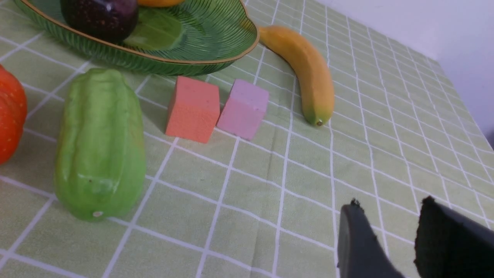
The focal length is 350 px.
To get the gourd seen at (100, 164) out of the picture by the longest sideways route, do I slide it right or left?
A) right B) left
A
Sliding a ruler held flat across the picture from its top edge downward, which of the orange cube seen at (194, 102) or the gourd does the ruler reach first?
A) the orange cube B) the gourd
A
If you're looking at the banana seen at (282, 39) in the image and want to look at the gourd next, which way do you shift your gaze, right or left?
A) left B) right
A
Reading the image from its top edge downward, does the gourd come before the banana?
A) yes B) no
B
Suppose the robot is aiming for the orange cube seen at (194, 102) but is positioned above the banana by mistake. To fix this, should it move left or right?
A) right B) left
B
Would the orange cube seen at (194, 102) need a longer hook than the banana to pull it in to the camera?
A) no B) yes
A
